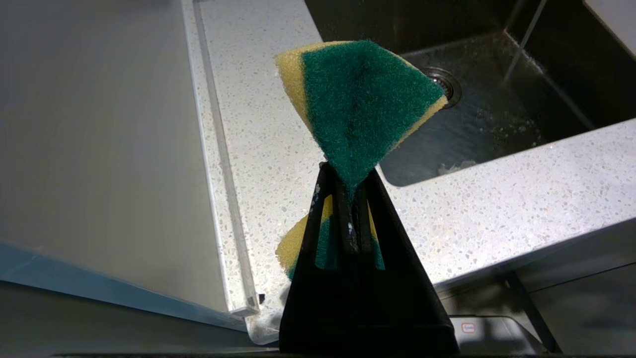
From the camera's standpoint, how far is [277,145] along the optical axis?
0.339m

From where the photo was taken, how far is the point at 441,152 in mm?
600

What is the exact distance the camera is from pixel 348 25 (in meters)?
0.608

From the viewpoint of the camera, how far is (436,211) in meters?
0.298

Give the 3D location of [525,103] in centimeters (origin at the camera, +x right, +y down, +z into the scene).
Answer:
(41.4, -16.1, 64.2)

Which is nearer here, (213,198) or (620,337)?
(213,198)

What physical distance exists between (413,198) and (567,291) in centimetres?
75.2

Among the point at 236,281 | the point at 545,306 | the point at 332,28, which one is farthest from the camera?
the point at 545,306

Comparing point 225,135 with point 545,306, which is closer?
point 225,135

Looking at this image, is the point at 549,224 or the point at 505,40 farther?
the point at 505,40

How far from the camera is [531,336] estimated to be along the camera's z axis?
790 mm

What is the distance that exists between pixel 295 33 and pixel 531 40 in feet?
1.841

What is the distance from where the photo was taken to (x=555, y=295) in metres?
0.826

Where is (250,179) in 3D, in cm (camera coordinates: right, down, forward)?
(-6.8, -0.5, 32.5)

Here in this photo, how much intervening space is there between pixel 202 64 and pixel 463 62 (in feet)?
1.859

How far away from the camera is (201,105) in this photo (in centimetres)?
34.3

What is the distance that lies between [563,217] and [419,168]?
29.2 cm

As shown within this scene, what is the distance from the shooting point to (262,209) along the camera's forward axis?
0.311 meters

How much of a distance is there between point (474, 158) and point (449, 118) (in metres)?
0.095

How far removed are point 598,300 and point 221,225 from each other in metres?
0.848

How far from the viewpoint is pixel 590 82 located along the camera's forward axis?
57.9cm

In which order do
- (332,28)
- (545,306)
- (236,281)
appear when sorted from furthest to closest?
(545,306), (332,28), (236,281)

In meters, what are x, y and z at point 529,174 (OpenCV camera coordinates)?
(0.212, -0.009, 0.323)
